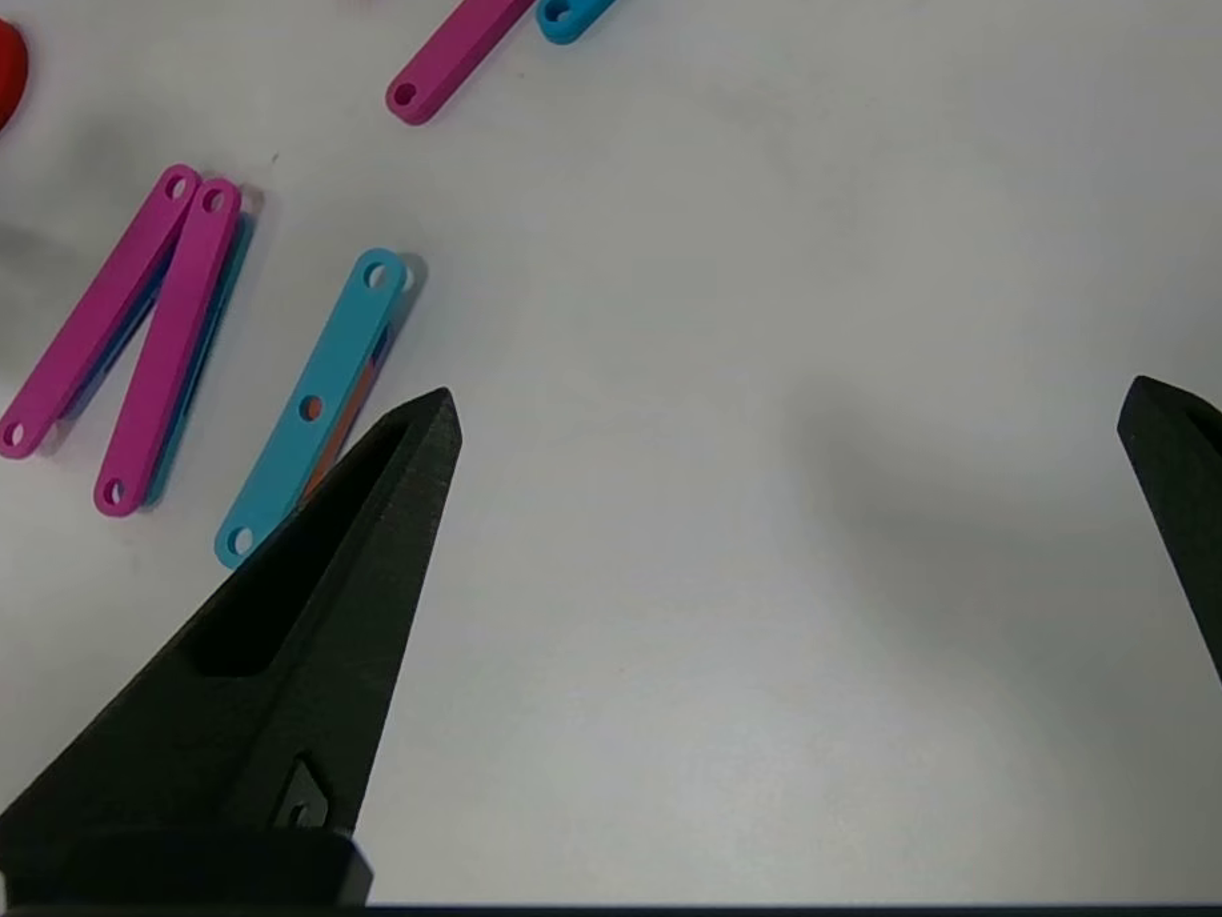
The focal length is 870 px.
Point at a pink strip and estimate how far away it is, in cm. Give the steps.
Position in the image: (73, 352)
Edges: (5, 456), (194, 171)
Size in pixels = √((194 − 5)² + (456 − 171)²) = 342 px
Actual size ≈ 12.9 cm
Depth = focal length × actual size / size in pixels = 870 × 12.9 / 342 = 32.8 cm
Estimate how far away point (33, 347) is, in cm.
34.6
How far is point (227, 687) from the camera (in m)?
0.075
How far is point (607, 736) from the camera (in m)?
0.255
